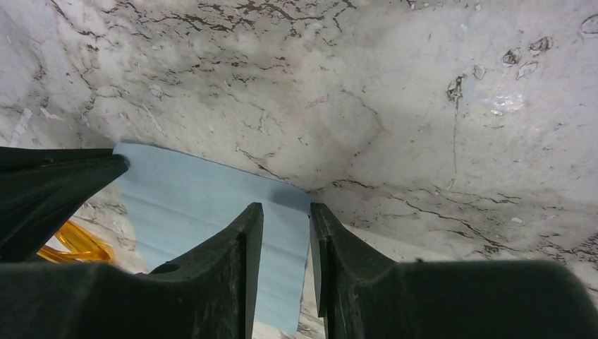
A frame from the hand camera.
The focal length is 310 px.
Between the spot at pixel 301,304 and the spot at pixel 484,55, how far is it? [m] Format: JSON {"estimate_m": 0.174}
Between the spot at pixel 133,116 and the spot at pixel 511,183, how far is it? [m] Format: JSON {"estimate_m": 0.180}
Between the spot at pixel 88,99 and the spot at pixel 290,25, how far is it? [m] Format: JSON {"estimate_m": 0.132}
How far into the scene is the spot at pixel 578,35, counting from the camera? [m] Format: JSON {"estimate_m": 0.084}
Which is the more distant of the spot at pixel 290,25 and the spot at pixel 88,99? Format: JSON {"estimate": "spot at pixel 88,99"}
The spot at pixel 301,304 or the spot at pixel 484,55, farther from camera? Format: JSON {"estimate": "spot at pixel 301,304"}
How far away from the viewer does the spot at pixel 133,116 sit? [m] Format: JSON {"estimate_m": 0.165}
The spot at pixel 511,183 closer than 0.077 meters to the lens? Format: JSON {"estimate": false}
